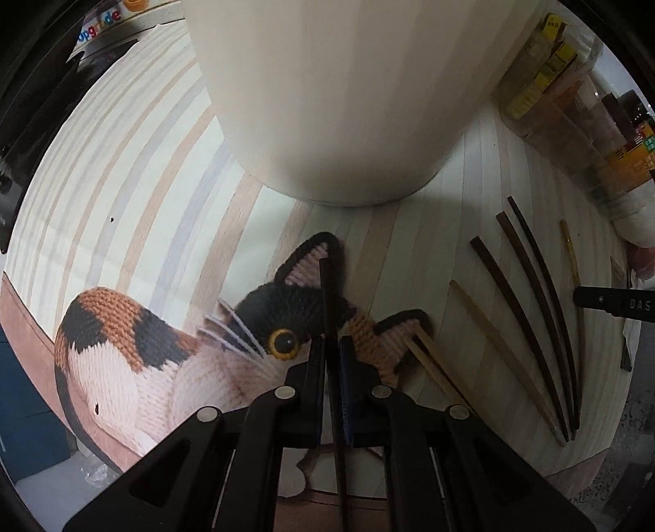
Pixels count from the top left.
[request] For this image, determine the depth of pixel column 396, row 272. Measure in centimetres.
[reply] About 13.7 cm
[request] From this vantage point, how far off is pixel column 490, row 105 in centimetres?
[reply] About 17.6 cm
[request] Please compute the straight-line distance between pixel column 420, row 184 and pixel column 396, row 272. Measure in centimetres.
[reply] About 5.5 cm
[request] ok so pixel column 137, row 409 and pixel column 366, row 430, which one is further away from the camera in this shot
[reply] Pixel column 137, row 409
